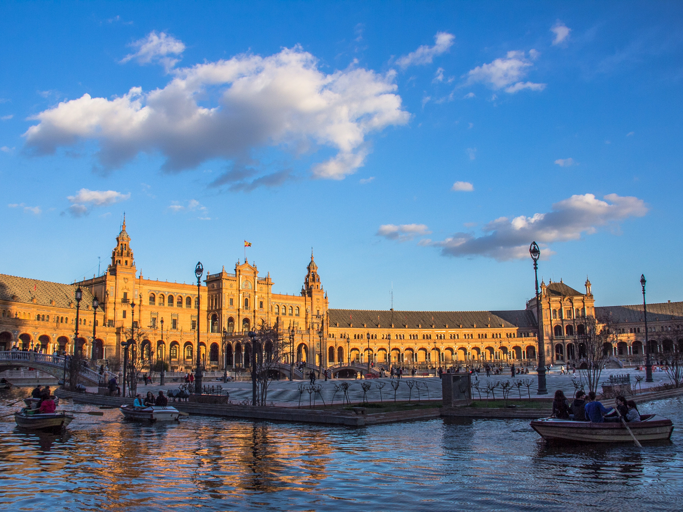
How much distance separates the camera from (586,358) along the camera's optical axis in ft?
120

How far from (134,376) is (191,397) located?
291 inches

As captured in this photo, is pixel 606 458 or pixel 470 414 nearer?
pixel 606 458

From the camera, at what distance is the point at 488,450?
17.4 metres

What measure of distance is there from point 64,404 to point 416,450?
2777 centimetres

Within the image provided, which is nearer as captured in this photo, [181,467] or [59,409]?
[181,467]

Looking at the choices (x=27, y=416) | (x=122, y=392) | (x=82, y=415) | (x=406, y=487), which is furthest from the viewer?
(x=122, y=392)

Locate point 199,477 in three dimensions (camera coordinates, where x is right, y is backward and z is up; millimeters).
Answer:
(-3371, -14242, -5257)

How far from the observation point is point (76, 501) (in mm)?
12069

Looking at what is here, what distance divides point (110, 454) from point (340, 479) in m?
7.97

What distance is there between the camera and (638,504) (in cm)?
1137

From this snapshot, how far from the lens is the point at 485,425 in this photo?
77.0 ft

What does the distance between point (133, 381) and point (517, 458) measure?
29.1 meters

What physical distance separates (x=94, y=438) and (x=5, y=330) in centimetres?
6546

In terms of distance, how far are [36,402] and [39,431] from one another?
402cm

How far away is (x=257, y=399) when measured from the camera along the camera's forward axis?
35.7m

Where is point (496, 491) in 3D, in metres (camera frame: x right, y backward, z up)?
(3.17, -12.43, -4.83)

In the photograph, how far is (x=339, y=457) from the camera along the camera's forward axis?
16672mm

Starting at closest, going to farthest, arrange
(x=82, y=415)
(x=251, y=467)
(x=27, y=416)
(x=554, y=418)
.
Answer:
1. (x=251, y=467)
2. (x=554, y=418)
3. (x=27, y=416)
4. (x=82, y=415)

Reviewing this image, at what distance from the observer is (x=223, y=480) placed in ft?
45.7

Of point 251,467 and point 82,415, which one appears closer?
point 251,467

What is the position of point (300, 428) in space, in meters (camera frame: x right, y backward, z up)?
(-1.61, -23.60, -6.75)

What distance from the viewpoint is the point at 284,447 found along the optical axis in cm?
1868
